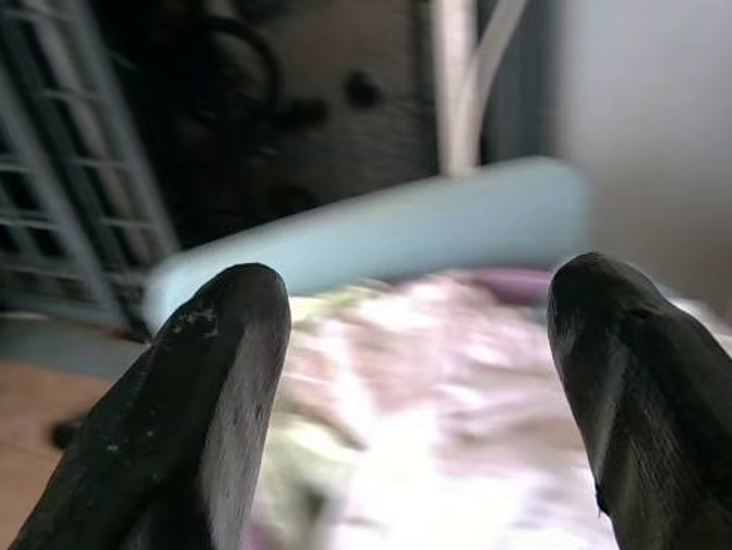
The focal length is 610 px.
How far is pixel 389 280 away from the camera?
1.471ft

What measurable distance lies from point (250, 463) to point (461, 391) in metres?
0.263

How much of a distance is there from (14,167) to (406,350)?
94.7 cm

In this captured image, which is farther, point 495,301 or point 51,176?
point 51,176

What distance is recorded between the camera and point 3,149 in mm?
1027

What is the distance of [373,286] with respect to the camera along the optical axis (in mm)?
439

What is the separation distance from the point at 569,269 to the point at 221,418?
0.061 metres

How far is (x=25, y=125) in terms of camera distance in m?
0.968

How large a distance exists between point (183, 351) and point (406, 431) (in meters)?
0.251

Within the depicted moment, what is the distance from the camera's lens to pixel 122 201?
1063mm

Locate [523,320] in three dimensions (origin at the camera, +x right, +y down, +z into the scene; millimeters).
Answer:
(97, 28, 371)

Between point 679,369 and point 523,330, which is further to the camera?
point 523,330

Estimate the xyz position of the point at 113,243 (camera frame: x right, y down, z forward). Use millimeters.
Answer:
(-463, -59, 1124)

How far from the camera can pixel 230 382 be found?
7.0 centimetres

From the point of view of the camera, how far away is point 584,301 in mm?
89

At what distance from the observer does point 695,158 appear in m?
0.787

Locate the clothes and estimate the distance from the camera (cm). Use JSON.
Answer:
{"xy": [456, 425], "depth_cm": 31.3}

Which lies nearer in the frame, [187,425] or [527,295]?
[187,425]
